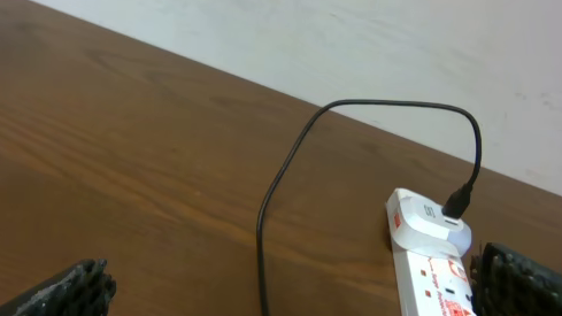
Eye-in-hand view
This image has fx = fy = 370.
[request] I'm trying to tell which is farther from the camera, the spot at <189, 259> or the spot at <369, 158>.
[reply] My answer is the spot at <369, 158>.
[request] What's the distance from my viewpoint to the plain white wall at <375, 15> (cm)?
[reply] Depth: 54.0 cm.
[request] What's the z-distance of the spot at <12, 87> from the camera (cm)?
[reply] Approximately 39.7 cm.
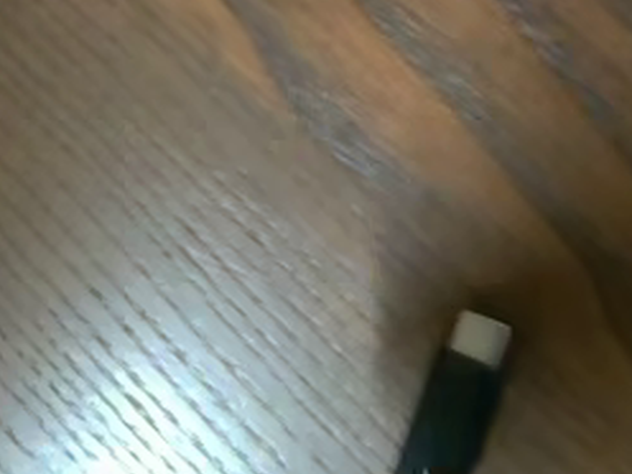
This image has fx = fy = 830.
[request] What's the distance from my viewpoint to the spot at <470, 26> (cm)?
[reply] Depth: 13.3 cm.
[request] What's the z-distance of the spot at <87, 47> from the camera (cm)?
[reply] Approximately 14.3 cm.
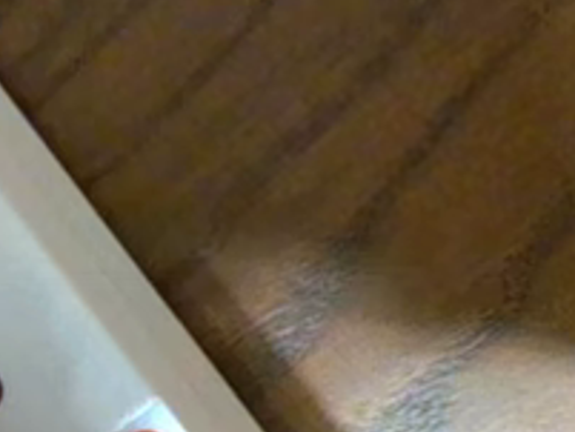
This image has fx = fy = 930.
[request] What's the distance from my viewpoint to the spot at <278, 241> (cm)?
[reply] Depth: 12.1 cm.
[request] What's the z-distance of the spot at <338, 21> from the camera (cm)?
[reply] Approximately 11.5 cm.
